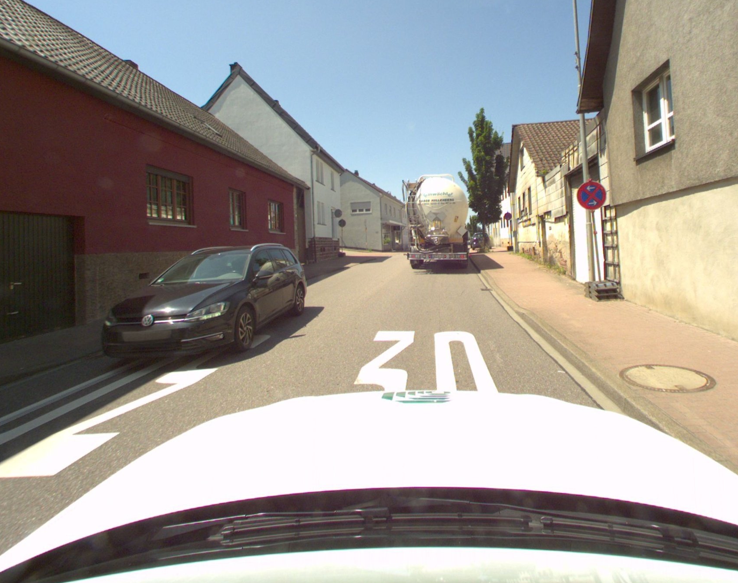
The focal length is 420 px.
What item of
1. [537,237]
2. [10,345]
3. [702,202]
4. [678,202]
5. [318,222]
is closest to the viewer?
[702,202]

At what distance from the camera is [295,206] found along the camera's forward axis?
2302 cm

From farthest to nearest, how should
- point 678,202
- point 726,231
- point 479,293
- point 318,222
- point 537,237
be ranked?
point 318,222
point 537,237
point 479,293
point 678,202
point 726,231

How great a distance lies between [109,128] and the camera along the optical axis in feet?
31.4

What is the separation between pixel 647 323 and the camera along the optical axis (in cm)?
577

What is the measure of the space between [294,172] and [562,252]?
18.0 m

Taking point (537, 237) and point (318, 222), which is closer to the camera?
point (537, 237)

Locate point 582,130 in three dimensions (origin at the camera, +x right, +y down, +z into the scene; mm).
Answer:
(5191, -3830, 9328)

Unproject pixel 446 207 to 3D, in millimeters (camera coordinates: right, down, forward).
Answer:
(2998, -3161, 15554)

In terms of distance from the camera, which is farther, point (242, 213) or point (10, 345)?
point (242, 213)

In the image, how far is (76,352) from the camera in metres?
7.04

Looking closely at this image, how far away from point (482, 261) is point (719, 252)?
15.6 metres

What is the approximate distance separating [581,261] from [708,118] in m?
7.16

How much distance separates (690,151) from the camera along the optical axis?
4.88m

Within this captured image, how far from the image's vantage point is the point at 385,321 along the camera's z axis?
7735 mm

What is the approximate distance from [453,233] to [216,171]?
347 inches

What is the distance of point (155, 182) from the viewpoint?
1147 centimetres

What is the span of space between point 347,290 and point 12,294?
276 inches

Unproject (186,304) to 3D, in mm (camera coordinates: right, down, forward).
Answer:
(-2429, 134, 6088)

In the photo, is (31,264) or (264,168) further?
(264,168)

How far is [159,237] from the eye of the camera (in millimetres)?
11494

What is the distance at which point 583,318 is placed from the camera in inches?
251

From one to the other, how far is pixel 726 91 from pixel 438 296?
6958 mm
